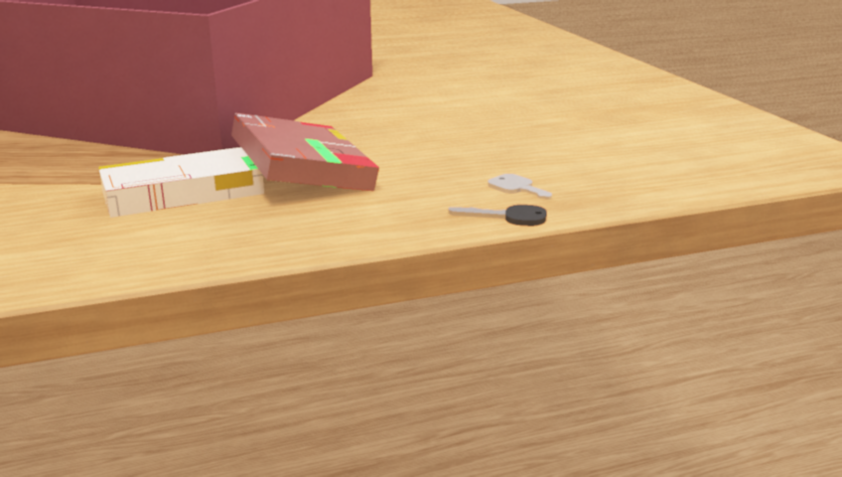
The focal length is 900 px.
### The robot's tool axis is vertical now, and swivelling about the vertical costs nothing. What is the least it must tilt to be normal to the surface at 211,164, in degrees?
~0°

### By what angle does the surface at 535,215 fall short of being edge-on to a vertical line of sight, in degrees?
~88°

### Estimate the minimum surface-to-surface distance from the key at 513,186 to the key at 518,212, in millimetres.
~19 millimeters

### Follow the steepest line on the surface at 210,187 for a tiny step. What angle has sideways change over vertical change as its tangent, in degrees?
~0°

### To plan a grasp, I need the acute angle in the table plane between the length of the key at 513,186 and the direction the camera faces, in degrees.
~42°

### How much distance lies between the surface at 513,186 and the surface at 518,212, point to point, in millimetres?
~44 millimeters

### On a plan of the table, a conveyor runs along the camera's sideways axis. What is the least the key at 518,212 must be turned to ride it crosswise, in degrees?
~80°

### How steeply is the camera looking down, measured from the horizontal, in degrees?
~24°

